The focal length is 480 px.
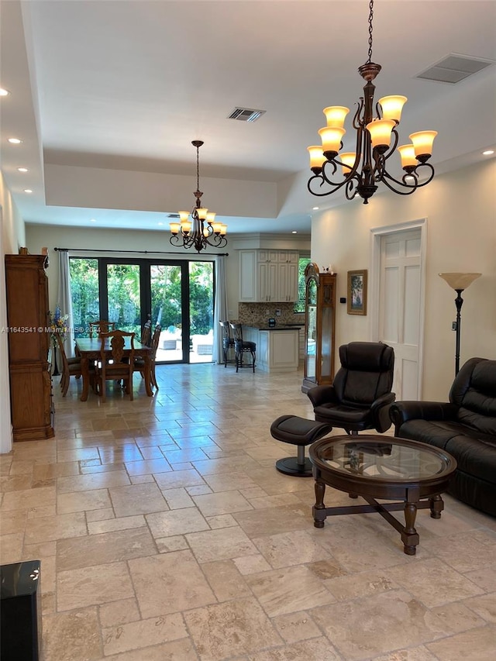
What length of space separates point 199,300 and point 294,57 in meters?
7.12

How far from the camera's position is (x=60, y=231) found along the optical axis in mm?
9156

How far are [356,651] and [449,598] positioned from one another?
0.66 meters

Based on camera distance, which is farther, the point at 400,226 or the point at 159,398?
the point at 159,398

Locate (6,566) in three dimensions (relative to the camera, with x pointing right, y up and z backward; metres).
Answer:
(-0.94, -0.92, -1.86)

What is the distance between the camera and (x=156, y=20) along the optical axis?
9.93 ft

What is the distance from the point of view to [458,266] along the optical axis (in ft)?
15.4

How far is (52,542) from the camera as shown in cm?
298

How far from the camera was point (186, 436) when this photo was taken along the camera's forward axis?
17.0 feet

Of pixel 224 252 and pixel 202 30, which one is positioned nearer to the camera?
pixel 202 30

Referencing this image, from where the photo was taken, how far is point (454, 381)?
13.9 ft

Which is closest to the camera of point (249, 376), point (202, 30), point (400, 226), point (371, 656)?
point (371, 656)

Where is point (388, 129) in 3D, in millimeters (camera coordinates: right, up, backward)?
(758, 1081, -2566)

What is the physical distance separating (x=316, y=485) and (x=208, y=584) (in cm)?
96

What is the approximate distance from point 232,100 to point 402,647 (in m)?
4.20

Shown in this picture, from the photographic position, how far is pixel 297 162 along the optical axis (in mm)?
6496

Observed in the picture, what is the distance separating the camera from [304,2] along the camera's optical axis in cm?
285

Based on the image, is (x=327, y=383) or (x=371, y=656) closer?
(x=371, y=656)

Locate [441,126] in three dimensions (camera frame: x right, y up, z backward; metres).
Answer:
(1.80, 1.90, -4.43)

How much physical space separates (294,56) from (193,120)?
1.57 meters

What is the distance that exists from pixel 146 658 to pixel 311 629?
29.5 inches

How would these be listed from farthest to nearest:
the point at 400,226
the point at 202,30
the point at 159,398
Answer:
the point at 159,398 > the point at 400,226 > the point at 202,30

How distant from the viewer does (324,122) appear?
493 cm
